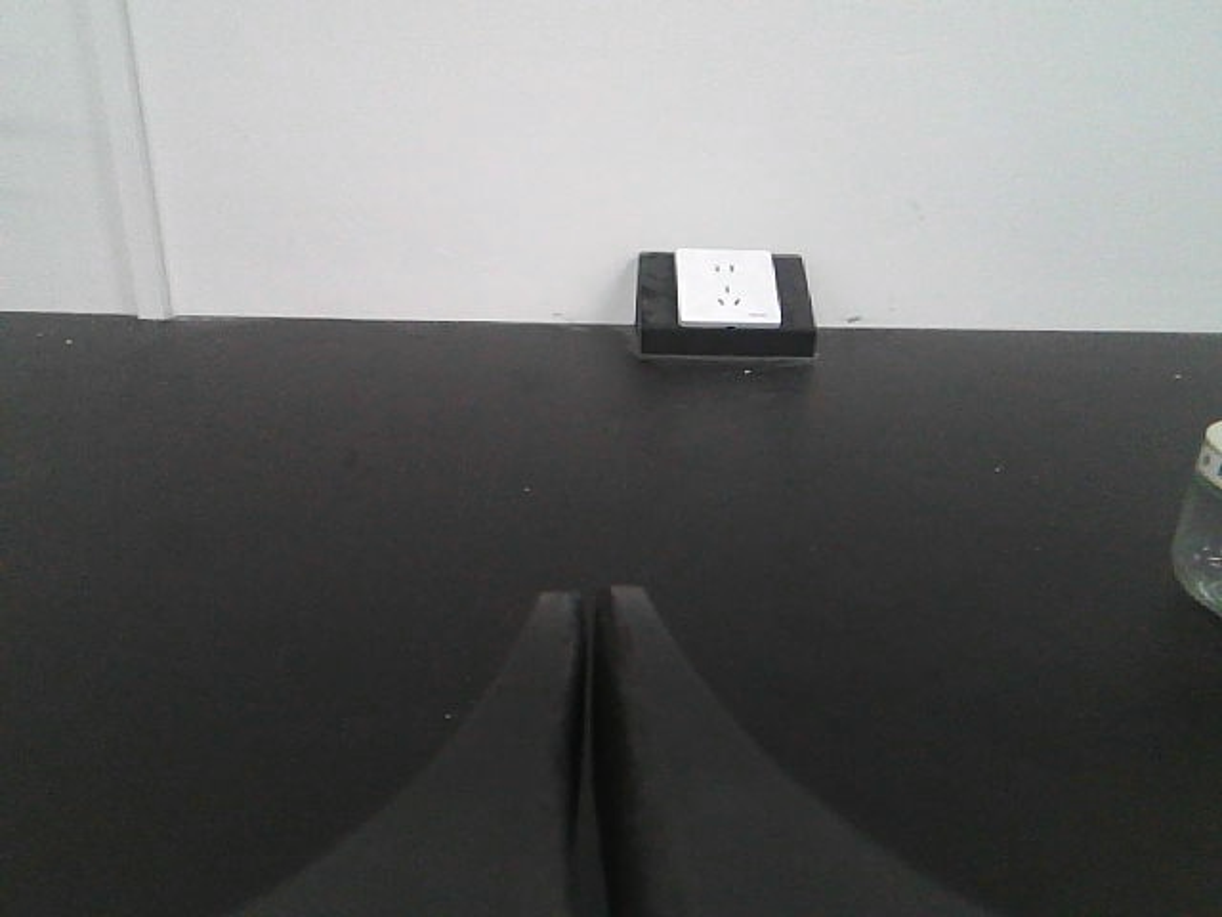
required jaw opening for the wall socket at (728, 287) - 8.6 centimeters
camera range to the cream-white knobbed lid at (1211, 449) - 42.8 centimeters
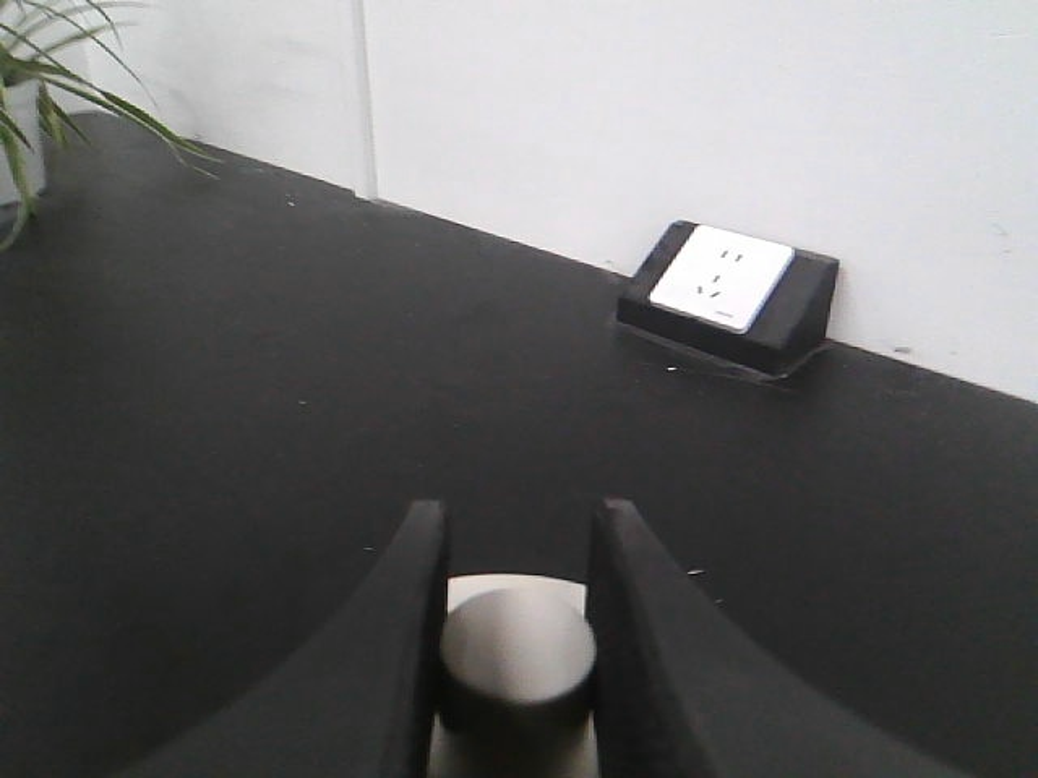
camera range to the wall socket at (722, 276) - 63.4 centimeters
